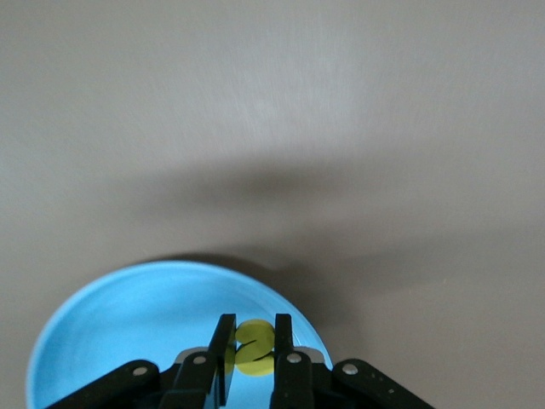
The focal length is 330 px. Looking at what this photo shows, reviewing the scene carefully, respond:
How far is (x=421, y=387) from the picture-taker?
0.243 m

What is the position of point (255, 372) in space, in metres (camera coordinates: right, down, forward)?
(-0.009, 0.075, 0.150)

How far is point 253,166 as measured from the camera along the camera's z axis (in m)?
0.209

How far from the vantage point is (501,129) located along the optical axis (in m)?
0.207

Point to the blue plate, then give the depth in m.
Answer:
(129, 324), 0.219 m

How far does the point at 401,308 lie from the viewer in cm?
23.0

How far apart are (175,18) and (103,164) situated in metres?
0.099

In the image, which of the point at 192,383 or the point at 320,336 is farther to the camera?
the point at 320,336

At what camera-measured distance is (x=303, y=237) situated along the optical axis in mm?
219

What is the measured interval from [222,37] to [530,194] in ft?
0.726

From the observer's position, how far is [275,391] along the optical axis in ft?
0.305

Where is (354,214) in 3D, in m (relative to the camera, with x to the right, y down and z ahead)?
(0.052, 0.004, 0.216)

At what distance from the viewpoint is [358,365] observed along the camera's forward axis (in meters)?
0.110

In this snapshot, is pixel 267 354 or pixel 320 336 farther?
pixel 320 336

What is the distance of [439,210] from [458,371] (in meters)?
0.123

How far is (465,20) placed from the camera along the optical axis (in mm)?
195

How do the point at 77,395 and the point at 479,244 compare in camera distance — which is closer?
the point at 77,395

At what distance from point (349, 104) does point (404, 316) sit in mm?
150
